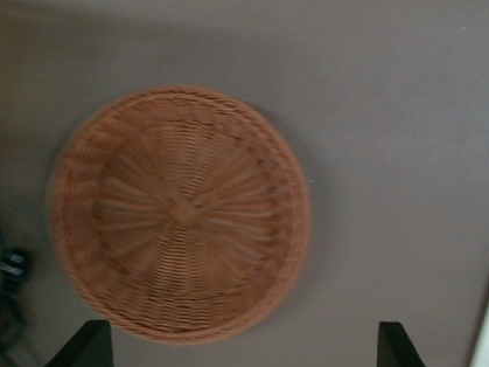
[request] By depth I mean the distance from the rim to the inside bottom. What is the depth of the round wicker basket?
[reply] Approximately 4 centimeters
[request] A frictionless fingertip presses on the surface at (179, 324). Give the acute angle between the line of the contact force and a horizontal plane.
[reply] Approximately 37°
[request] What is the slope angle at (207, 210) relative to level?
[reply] Approximately 2°
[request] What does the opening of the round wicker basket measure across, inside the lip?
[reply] Approximately 28 centimeters
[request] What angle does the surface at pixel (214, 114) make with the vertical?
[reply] Approximately 33°
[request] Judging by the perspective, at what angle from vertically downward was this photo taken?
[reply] Approximately 9°
